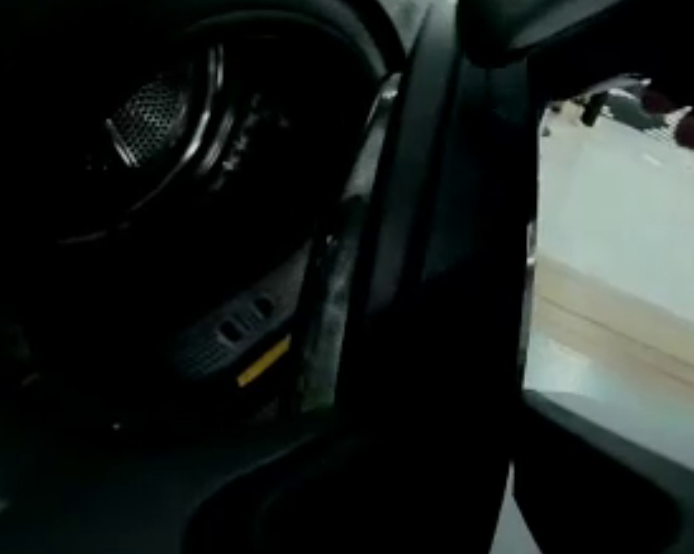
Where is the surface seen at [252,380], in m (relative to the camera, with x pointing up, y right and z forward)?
(-0.123, -0.114, 0.473)

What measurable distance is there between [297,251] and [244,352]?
146mm

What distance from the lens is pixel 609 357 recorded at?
954mm

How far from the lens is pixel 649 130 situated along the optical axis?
10.617ft

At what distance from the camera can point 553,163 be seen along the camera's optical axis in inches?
93.52

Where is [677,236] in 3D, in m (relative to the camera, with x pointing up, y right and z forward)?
(0.179, 1.951, 1.731)

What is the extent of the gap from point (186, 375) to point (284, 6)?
0.359 m

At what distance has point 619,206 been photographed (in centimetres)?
195.7

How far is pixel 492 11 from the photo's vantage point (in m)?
0.072

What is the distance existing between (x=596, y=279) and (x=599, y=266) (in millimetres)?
116

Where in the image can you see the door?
[441,271]

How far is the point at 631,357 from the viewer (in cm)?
95.4

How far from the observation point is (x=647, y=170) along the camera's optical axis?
2.477m

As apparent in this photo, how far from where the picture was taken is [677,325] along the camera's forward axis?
1091 millimetres

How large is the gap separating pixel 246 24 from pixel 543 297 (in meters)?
1.236
